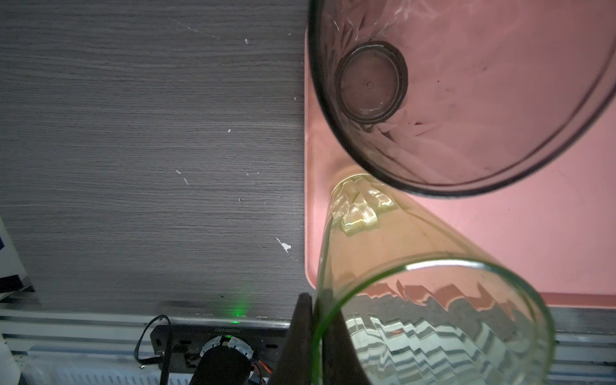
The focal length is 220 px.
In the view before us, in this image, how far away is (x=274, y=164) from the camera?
0.693ft

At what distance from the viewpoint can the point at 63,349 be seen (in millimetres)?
291

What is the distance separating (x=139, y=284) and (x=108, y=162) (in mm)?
142

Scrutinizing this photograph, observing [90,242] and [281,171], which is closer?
[281,171]

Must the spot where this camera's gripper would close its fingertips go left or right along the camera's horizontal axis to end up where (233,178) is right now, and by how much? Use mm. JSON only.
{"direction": "left", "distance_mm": 82}

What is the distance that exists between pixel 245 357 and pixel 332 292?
26.3 centimetres

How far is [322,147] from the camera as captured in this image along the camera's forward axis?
20.2cm

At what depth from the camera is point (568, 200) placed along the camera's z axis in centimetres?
21.2

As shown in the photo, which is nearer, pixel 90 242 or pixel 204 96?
pixel 204 96

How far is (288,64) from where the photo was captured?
18.5 cm

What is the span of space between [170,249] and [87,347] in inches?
7.95

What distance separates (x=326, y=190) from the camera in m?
0.21

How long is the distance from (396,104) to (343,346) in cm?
17.6

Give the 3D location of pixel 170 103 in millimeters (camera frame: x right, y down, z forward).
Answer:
(-133, -69, 197)

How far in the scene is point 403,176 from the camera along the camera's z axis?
7.0 centimetres

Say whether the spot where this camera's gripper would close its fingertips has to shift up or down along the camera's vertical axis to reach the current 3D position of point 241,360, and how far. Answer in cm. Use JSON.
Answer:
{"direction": "down", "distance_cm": 14.8}

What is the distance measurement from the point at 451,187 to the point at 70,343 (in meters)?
0.47

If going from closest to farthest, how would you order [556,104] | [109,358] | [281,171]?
[556,104]
[281,171]
[109,358]

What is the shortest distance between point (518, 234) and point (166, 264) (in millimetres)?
389

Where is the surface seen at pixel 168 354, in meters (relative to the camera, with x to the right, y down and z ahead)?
(-0.195, 0.210, 0.284)

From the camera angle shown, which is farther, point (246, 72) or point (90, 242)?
point (90, 242)

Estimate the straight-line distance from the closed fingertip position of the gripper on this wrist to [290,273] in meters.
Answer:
0.17

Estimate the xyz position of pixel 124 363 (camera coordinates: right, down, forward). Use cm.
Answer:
(-26.1, 23.0, 29.4)

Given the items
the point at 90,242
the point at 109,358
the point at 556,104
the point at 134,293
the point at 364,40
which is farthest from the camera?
the point at 109,358

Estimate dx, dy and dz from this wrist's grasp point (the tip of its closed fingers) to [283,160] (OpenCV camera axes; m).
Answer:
(-0.031, -0.072, 0.116)

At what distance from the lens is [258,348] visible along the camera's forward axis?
0.892 ft

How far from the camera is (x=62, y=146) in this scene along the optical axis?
0.696 ft
